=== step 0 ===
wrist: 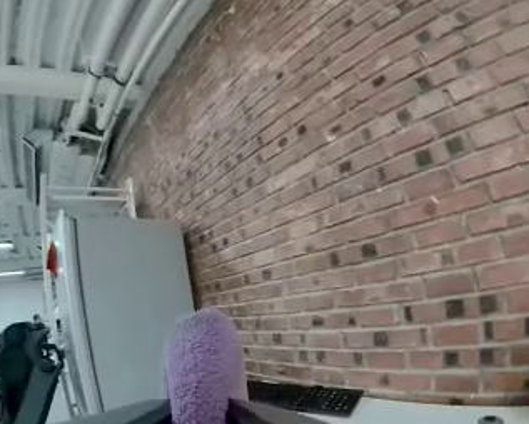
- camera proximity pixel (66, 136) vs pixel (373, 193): pixel (373, 193)
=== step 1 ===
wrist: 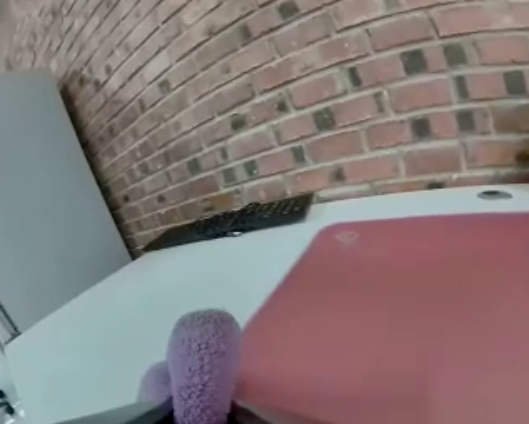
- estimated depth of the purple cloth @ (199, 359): 8 centimetres
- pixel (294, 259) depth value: 34 centimetres
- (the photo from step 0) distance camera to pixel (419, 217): 60 centimetres
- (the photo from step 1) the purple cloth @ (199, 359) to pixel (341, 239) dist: 30 centimetres
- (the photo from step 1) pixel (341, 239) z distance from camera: 35 centimetres
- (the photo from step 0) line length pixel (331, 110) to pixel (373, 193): 28 centimetres
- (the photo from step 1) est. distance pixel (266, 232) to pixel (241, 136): 27 centimetres
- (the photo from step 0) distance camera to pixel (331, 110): 78 centimetres
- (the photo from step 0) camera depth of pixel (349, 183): 73 centimetres
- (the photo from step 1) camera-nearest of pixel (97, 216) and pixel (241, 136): pixel (241, 136)
